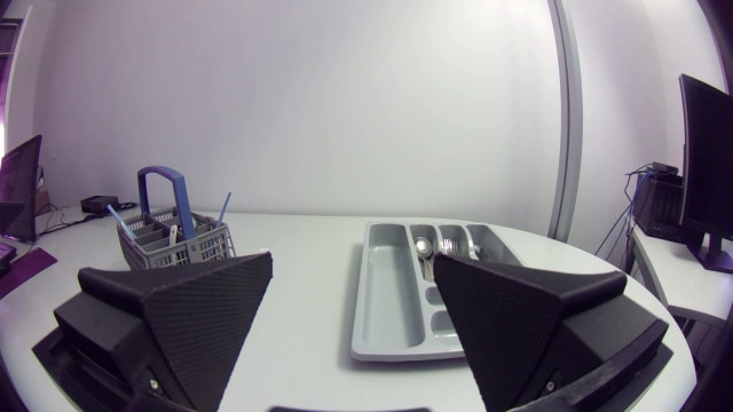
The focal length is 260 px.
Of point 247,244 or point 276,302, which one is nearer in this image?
point 276,302

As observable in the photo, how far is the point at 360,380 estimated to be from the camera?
0.230 meters

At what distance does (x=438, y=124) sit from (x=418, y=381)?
70.0 centimetres

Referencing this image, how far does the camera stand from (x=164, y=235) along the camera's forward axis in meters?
0.338

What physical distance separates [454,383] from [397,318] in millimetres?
135

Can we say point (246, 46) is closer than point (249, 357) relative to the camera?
No

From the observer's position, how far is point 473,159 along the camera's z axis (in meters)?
0.772

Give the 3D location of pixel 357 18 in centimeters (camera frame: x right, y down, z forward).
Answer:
(0.6, -54.6, 68.5)

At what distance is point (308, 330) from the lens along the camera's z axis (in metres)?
0.312

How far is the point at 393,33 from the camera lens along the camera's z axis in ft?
2.276

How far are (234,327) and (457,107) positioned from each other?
82.3 centimetres

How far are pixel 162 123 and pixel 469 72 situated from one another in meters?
1.115

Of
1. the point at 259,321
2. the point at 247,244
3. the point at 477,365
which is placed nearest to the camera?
the point at 477,365

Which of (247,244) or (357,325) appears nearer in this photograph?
(357,325)

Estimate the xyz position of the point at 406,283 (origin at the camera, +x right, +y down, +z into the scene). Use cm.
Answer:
(8.7, 15.6, 42.7)

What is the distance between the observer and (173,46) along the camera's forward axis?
70.3 cm

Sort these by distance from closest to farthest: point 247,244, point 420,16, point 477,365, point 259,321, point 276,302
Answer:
point 477,365 → point 259,321 → point 276,302 → point 247,244 → point 420,16

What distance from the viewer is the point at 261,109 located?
0.761 m

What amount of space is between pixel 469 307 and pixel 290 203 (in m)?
0.792

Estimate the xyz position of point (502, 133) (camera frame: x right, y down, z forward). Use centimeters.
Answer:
(48.2, -19.7, 74.8)

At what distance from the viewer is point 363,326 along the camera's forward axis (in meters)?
0.283

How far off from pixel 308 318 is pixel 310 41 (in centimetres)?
75.4

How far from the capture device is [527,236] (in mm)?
601
